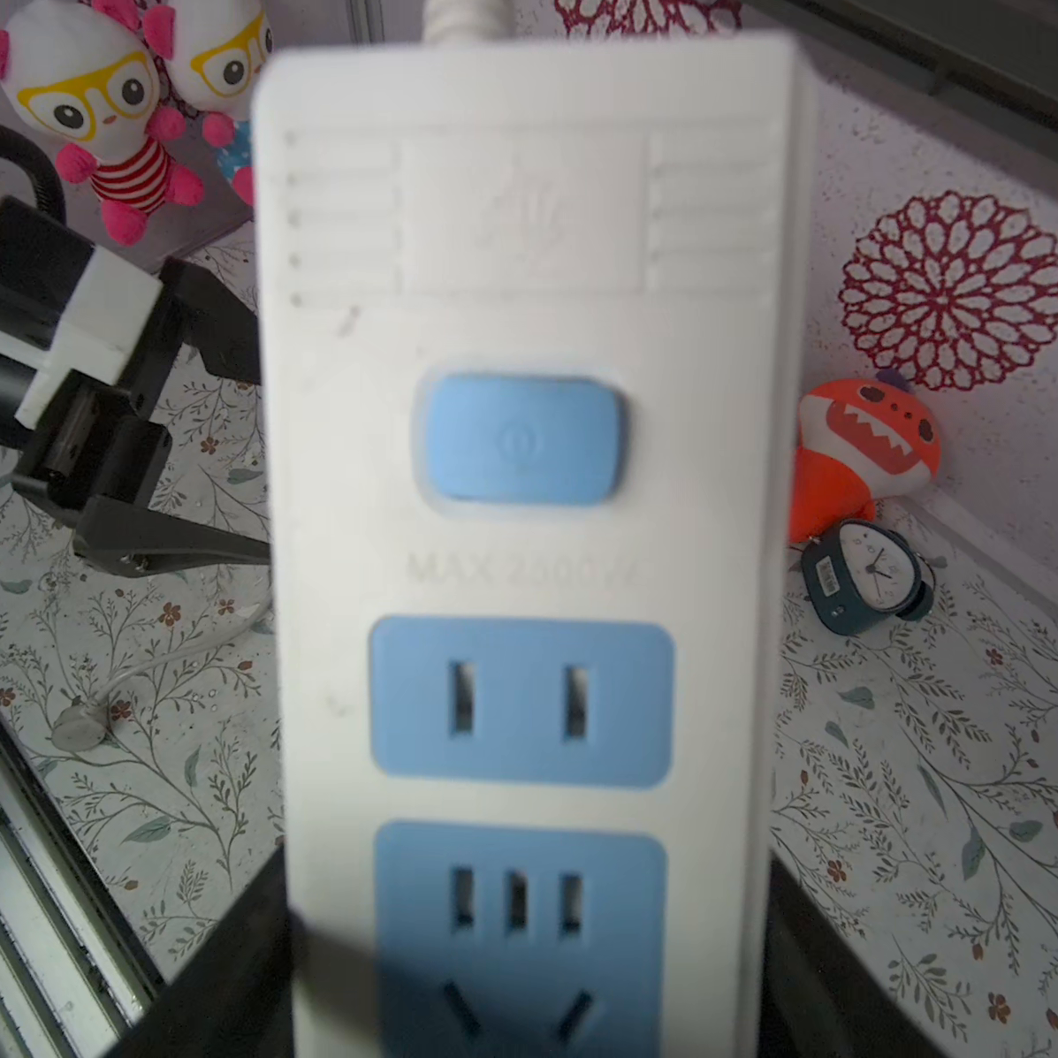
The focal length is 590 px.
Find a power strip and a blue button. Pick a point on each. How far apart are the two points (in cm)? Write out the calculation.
Power strip: pixel (537, 216), depth ≈ 5.6 cm
Blue button: pixel (525, 437), depth ≈ 5.8 cm
Offset in the image plane ≈ 1.9 cm
Depth offset = 5.8 - 5.6 = 0.2 cm
Total distance = sqrt(offset in the image plane^2 + depth offset^2) = sqrt(1.9^2 + 0.2^2) = 1.9 cm
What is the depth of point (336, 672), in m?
0.063
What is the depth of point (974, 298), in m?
0.505
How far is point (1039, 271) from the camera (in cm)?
46.3
